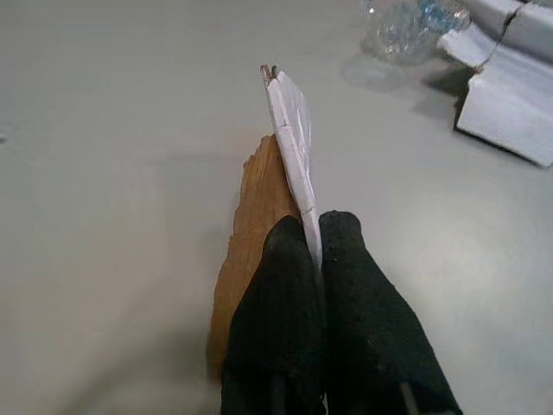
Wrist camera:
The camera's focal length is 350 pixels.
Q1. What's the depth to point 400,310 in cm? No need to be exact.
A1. 6 cm

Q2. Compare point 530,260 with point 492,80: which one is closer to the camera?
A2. point 530,260

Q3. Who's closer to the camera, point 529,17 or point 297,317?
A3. point 297,317

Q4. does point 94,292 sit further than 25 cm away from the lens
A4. nope

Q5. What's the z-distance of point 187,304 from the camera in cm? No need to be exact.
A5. 12 cm

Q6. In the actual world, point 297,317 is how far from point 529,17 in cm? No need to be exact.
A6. 20 cm

